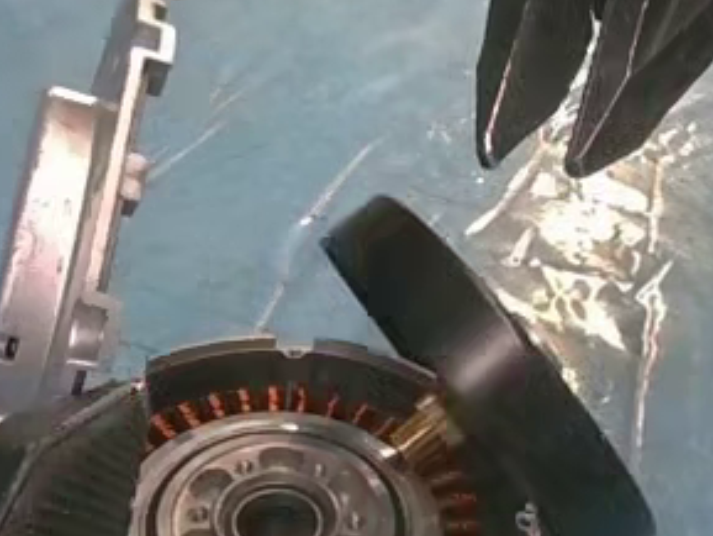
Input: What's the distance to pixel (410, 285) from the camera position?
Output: about 18.0 centimetres
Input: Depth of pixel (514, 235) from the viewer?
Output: about 31.5 centimetres
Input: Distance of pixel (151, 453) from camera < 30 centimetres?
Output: yes
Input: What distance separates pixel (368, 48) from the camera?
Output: about 44.6 centimetres
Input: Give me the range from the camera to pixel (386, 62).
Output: about 43.3 centimetres
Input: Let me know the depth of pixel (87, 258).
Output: about 12.2 centimetres
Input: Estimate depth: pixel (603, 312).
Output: about 27.9 centimetres
